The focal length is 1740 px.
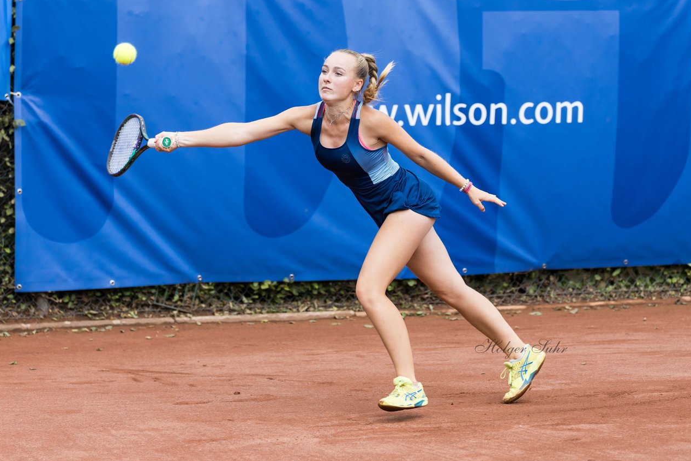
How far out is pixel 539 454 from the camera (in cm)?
611

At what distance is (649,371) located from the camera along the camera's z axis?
357 inches

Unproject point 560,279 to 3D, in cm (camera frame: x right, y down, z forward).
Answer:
(168, 38, 1355)

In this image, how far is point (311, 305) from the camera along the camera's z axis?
12750 mm

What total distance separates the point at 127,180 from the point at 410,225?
14.9ft

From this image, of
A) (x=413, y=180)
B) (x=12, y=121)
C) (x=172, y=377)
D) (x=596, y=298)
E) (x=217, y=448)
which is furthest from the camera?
(x=596, y=298)

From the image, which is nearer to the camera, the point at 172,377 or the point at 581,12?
the point at 172,377

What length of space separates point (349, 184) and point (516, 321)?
16.5ft

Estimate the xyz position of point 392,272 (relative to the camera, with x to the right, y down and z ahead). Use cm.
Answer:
(20, 18, 728)

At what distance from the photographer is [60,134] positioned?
1123 centimetres

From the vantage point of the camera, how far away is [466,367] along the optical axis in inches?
381

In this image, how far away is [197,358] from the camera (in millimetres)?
10321

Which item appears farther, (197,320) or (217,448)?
(197,320)

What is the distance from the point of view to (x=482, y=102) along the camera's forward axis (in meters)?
12.6

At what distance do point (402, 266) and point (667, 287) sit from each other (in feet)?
22.6

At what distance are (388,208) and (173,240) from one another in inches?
180

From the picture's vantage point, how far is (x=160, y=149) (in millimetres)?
7133

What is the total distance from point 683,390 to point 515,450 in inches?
83.9

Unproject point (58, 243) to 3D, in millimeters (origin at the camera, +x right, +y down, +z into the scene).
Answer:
(-1879, 86, 11383)

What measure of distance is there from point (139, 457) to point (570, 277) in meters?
7.72

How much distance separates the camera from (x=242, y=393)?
847 centimetres

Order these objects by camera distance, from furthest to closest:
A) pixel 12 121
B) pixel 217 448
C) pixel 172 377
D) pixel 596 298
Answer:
1. pixel 596 298
2. pixel 12 121
3. pixel 172 377
4. pixel 217 448
